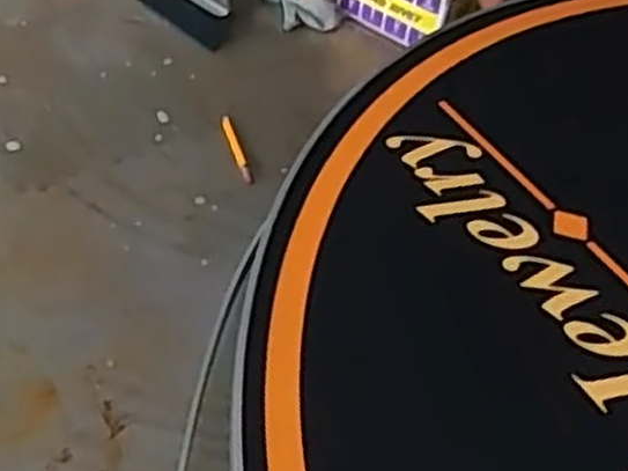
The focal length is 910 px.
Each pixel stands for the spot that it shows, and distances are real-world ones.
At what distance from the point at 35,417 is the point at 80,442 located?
3.9 centimetres

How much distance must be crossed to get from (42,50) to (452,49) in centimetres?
43.6

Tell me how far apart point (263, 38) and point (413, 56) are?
310 mm

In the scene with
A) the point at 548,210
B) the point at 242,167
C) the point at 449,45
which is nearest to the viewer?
the point at 548,210

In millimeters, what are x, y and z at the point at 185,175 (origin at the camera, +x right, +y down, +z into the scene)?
(-115, -54, 807)

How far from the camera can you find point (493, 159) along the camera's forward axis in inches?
24.77

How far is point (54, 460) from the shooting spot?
0.614 m

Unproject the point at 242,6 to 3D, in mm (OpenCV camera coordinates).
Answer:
(-81, -258, 1010)

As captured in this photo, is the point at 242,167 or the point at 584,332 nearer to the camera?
the point at 584,332

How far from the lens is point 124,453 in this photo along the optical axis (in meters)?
0.624

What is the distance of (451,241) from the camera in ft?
1.899

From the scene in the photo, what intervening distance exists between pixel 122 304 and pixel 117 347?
0.042 metres

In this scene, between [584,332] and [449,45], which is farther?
[449,45]

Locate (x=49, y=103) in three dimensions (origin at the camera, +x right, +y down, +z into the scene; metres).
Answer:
(-0.254, -0.126, 0.852)

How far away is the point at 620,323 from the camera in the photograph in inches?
21.44

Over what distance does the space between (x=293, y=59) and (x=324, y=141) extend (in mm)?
340

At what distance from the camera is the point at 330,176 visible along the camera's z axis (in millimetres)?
603

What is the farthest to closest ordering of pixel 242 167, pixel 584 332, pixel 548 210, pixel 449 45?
1. pixel 242 167
2. pixel 449 45
3. pixel 548 210
4. pixel 584 332

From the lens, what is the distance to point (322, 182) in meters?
0.598

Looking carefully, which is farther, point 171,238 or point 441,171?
point 171,238

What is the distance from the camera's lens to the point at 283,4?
972 millimetres

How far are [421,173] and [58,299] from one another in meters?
0.300

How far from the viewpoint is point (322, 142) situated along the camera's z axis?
24.58 inches
